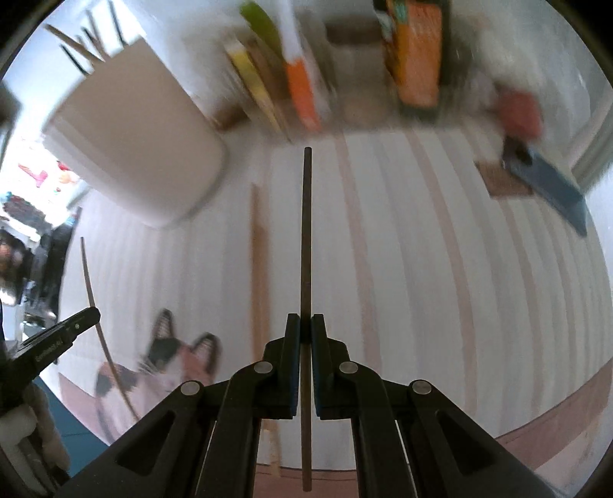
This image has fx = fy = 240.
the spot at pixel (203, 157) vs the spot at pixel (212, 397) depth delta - 6.9 inches
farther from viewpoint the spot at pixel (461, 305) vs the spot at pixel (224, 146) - The spot at pixel (224, 146)
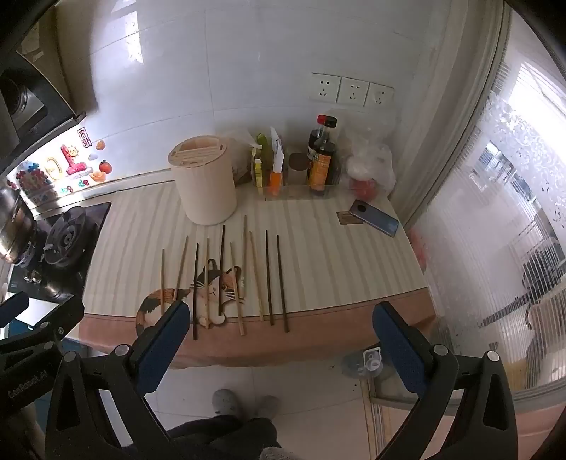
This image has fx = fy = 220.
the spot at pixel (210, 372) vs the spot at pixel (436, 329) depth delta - 16.6 inches
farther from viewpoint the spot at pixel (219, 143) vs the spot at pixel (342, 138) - The spot at pixel (342, 138)
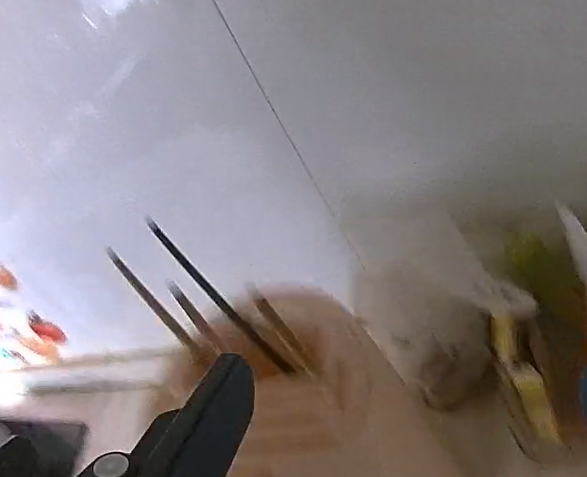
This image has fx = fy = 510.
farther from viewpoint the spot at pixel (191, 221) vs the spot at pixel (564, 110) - The spot at pixel (191, 221)
